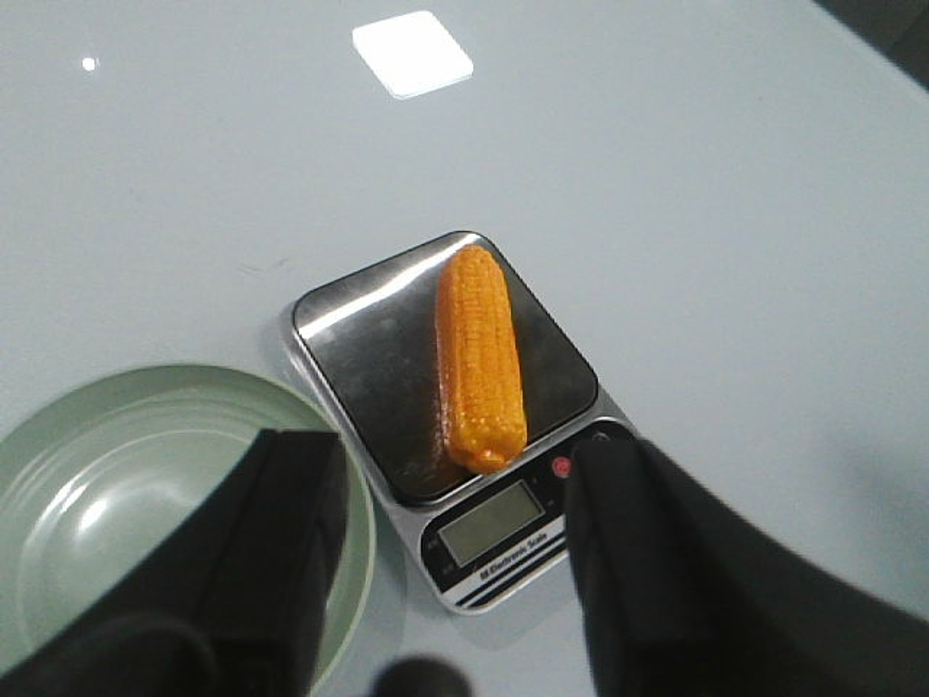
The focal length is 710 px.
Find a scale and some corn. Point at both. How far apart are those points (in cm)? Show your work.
Scale: pixel (482, 536), depth ≈ 36.4 cm
Corn: pixel (479, 359), depth ≈ 36.1 cm
Difference in the image plane ≈ 9.0 cm
Depth difference = 36.4 - 36.1 = 0.3 cm
Total distance = √(difference in the image plane² + depth difference²) = √(9.0² + 0.3²) = 9.0 cm
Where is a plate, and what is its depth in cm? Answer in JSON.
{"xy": [108, 468], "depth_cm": 36.9}
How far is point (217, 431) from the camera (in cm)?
38.8
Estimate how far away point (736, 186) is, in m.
0.573
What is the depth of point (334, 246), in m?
0.481
